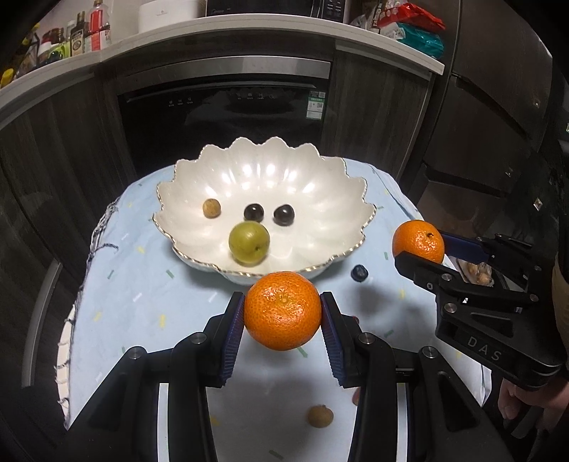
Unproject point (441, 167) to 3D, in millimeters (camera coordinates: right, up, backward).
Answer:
(512, 240, -533)

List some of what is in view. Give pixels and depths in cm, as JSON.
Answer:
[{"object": "orange mandarin", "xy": [283, 310], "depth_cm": 10.0}, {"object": "blueberry", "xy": [358, 273], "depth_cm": 25.6}, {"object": "white scalloped bowl", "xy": [320, 199], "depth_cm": 34.1}, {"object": "brown longan", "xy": [320, 417], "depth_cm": 14.0}]

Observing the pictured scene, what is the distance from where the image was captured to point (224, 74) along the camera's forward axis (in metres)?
0.409

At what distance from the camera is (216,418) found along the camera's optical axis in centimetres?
14.5

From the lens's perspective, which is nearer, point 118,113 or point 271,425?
point 271,425

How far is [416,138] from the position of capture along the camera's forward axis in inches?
22.39

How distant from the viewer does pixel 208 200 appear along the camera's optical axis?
0.295 m

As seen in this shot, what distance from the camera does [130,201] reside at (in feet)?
1.060

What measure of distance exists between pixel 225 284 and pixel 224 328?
170 millimetres

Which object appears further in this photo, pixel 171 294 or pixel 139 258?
pixel 139 258

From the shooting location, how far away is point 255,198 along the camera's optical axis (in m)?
0.343

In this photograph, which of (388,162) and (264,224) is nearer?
(264,224)

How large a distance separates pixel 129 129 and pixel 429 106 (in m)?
0.914

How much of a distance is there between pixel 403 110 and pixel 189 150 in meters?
0.657

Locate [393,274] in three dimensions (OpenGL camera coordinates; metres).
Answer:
(0.151, -0.044, -0.267)

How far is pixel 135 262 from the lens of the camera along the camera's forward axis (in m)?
0.248

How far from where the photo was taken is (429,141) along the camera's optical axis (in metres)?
0.519

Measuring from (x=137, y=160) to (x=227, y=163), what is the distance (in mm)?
440
